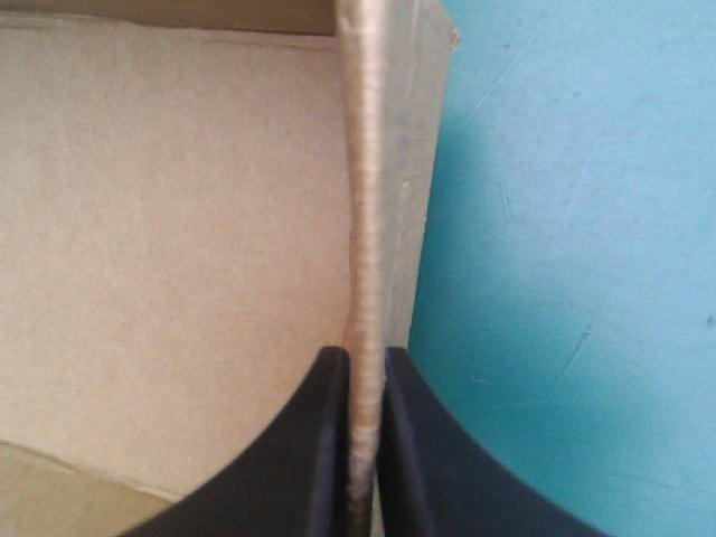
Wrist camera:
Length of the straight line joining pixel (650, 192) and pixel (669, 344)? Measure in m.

Straight line: 0.049 m.

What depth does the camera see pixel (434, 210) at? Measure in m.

Roughly 0.200 m from the viewpoint.

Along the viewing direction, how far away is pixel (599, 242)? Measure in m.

The camera is 0.185 m from pixel (599, 242).

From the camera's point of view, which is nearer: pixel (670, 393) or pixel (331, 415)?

Pixel (331, 415) is nearer the lens.

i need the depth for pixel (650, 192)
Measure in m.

It's about 0.183 m away.

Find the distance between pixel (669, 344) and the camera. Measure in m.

Depth: 0.177 m.

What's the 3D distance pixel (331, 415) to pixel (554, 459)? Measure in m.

Looks like 0.124 m.

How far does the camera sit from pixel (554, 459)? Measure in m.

Somewhere near 0.183 m.

